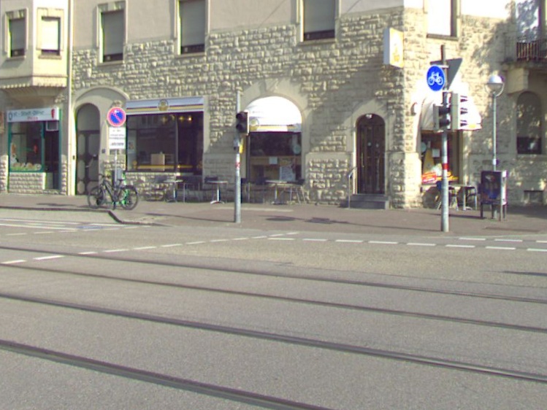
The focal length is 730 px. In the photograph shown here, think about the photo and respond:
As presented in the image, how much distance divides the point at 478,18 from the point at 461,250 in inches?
485

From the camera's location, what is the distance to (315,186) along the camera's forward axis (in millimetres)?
23181

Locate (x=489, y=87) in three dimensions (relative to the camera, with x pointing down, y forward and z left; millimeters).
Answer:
(-3608, 23383, -6754)

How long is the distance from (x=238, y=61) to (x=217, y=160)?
132 inches

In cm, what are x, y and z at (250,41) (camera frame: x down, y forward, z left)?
(-535, 2424, 78)

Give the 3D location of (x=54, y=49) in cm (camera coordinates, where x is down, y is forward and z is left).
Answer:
(-608, 2830, 882)

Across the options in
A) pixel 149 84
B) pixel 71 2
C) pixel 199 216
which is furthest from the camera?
pixel 71 2

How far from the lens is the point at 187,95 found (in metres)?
25.6

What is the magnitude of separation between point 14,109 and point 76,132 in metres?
3.51

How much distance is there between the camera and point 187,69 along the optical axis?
1006 inches

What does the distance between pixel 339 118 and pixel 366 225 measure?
5414 millimetres

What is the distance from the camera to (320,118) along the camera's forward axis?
23.0 metres

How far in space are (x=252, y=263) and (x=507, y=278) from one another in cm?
347

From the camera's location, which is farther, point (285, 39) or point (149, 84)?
point (149, 84)

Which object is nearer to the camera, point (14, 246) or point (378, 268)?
point (378, 268)

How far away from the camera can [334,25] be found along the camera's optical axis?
74.8ft

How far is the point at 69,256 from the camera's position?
1138cm

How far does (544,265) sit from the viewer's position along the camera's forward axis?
11.1 m

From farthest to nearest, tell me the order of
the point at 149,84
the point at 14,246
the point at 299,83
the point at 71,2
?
the point at 71,2
the point at 149,84
the point at 299,83
the point at 14,246

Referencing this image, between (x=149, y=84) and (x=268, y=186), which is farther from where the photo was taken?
(x=149, y=84)

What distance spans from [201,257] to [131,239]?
4056 millimetres

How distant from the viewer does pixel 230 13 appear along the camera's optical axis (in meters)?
24.6

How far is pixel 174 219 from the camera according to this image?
2012 centimetres
